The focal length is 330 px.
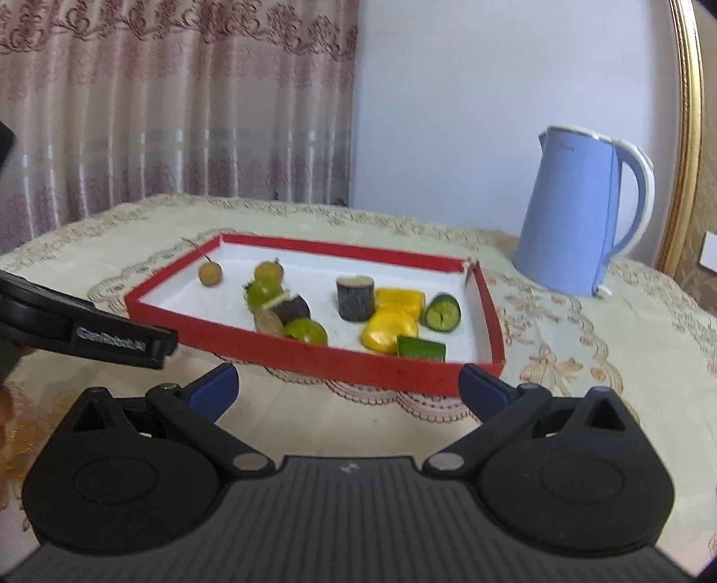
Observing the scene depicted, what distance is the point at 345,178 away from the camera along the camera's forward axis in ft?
4.759

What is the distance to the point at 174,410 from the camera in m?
0.072

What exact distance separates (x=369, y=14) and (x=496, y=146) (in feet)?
2.647

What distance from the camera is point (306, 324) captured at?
9.50 inches

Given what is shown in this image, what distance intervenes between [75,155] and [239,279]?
0.817 metres

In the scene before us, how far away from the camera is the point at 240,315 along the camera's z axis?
30.1 cm

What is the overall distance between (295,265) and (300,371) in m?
0.193

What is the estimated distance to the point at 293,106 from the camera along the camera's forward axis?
1172 mm

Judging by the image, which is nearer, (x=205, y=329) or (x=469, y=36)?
(x=205, y=329)

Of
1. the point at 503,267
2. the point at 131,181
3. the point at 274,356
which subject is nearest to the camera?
the point at 274,356

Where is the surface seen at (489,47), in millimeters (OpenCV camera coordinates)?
(499, -844, 885)

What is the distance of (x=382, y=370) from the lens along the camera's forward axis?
21.9 centimetres

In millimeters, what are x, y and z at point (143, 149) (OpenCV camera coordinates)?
(-657, -437, 858)

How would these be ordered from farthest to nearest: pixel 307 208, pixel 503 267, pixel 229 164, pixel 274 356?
pixel 229 164 → pixel 307 208 → pixel 503 267 → pixel 274 356

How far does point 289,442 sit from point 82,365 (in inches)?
7.50

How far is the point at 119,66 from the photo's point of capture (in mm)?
633

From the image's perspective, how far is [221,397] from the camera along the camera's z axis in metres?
0.108

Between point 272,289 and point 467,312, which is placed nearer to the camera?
point 272,289

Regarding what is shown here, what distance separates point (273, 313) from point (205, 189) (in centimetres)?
100.8

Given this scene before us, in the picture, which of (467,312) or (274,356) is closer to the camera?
(274,356)

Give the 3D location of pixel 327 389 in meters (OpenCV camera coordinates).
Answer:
(-0.015, 0.073, 0.230)

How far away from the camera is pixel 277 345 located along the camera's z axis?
227mm

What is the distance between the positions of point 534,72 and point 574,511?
1.251 meters
